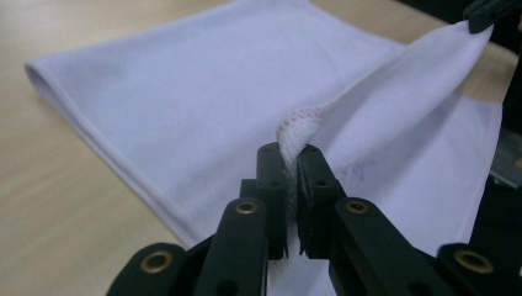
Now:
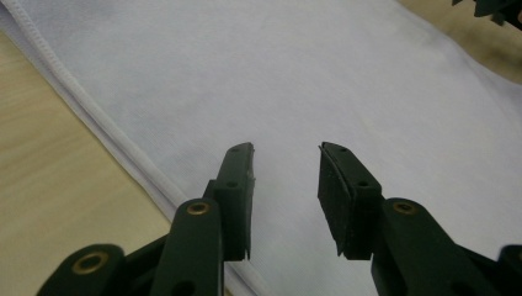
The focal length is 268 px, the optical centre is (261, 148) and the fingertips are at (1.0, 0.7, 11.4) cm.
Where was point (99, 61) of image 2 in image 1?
[110, 109]
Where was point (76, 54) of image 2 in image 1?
[94, 106]
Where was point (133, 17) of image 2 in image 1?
[136, 73]
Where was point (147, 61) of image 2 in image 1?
[146, 104]
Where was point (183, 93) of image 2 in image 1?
[175, 127]
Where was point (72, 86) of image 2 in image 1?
[92, 131]
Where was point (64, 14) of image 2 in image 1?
[85, 77]
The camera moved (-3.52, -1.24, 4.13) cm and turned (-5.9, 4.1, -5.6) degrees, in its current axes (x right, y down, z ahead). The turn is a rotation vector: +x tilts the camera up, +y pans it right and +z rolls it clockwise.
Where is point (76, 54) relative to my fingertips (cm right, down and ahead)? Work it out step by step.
Same point in image 1: (94, 106)
Lens distortion: small
Corrected for the turn = (94, 106) rotated by (5.9, -4.1, 5.6) degrees = (68, 56)
Disparity in x = 68 - 76 = -8 px, too small to triangulate
Depth by eye ≈ 17.8 cm
Right of the camera = (x - centre x) * depth / focal length = (76 - 261) * 17.8 / 268 = -12.3 cm
Down from the camera = (y - centre y) * depth / focal length = (54 - 148) * 17.8 / 268 = -6.2 cm
Offset = (right, down, depth) - fingertips = (-12.3, -6.2, 17.8) - (1.0, 0.7, 11.4) = (-13.3, -6.9, 6.4) cm
Between the fingers? no
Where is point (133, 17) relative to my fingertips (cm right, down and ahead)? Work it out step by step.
Same point in image 1: (136, 73)
Lens distortion: small
Corrected for the turn = (136, 73) rotated by (5.9, -4.1, 5.6) degrees = (116, 25)
Disparity in x = 116 - 133 = -17 px
Pixels from centre = 116 - 261 = -145 px
Depth = (focal length * move right - pixels from centre * move ahead) / disparity = (268 * (-3.52) - (-145) * 4.13) / (-17) = (-943.36 - (-598.85)) / (-17) = -344.51 / (-17) = 20.3 cm
Right of the camera = (x - centre x) * depth / focal length = (133 - 261) * 20.3 / 268 = -9.7 cm
Down from the camera = (y - centre y) * depth / focal length = (17 - 148) * 20.3 / 268 = -9.9 cm
Offset = (right, down, depth) - fingertips = (-9.7, -9.9, 20.3) - (1.0, 0.7, 11.4) = (-10.7, -10.6, 8.9) cm
Between the fingers? no
